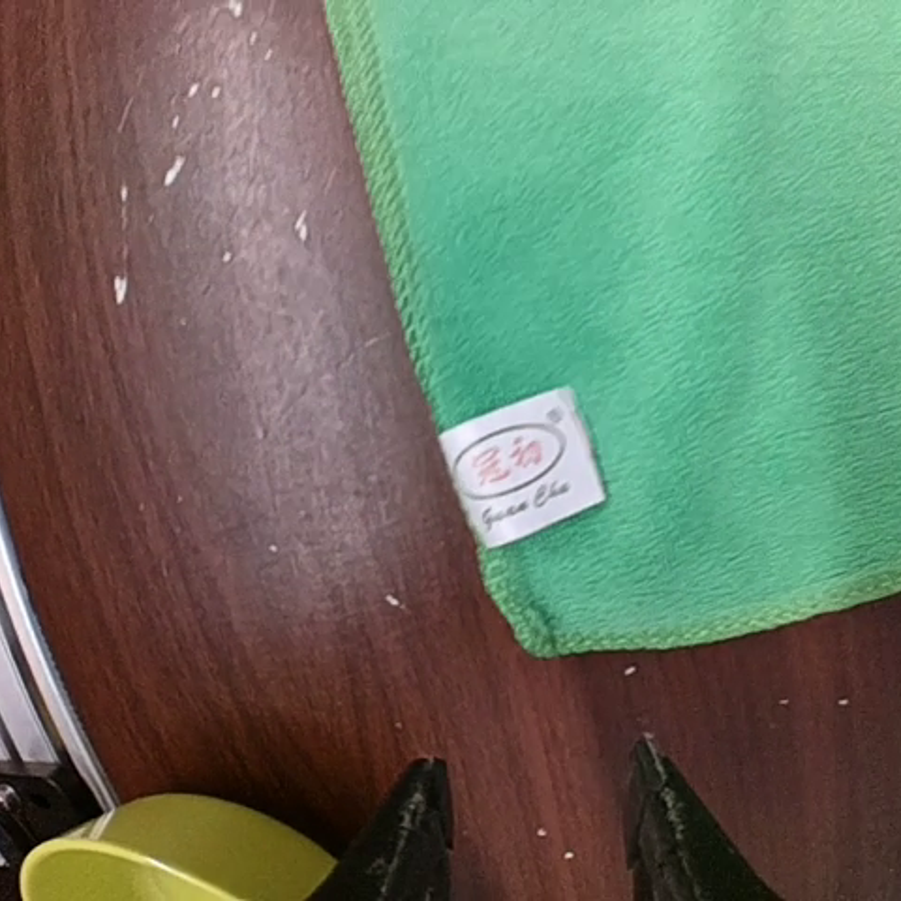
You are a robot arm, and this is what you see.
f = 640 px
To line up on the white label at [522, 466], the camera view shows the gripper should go up.
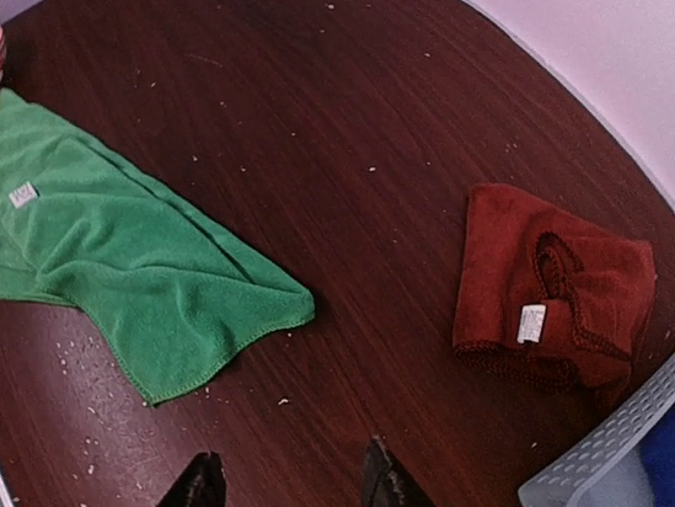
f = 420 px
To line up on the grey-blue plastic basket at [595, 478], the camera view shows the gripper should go down.
